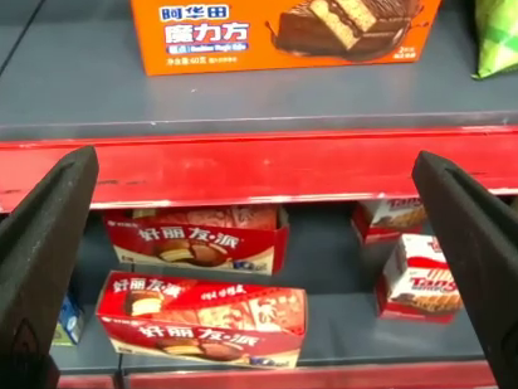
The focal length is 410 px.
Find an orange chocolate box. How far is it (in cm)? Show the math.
Pixel: (176, 317)
Edges: (97, 310), (305, 330)
Size in pixels = √((305 − 97)² + (330 − 310)²) = 209 px
True size ≈ 24.6 cm
Distance = focal length × true size / size in pixels = 410 × 24.6 / 209 = 48.3 cm
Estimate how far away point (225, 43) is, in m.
0.249
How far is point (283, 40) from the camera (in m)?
0.251
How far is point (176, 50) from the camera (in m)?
0.251
